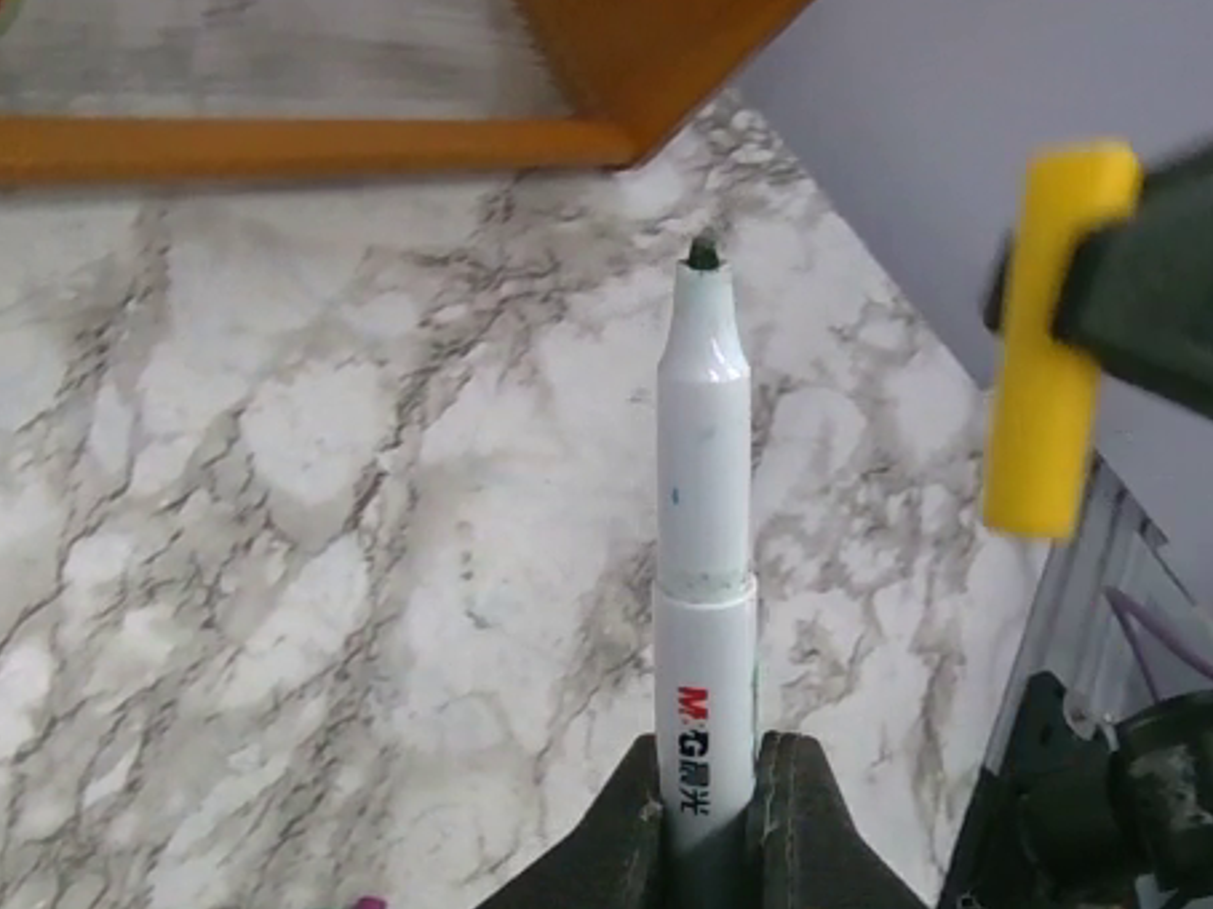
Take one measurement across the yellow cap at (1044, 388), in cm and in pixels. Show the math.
Actual size ≈ 4.1 cm
Edge pixels: (1018, 532), (1089, 145)
Size in pixels = sqrt((1089 - 1018)^2 + (532 - 145)^2) = 393 px
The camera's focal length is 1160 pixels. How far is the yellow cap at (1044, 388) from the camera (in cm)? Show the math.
Depth = focal length * actual size / size in pixels = 1160 * 4.1 / 393 = 12.1 cm
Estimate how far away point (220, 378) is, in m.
0.383
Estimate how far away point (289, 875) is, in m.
0.343
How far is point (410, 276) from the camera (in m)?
0.453
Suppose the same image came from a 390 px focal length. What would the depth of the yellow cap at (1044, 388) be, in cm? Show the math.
Depth = focal length * actual size / size in pixels = 390 * 4.1 / 393 = 4.1 cm
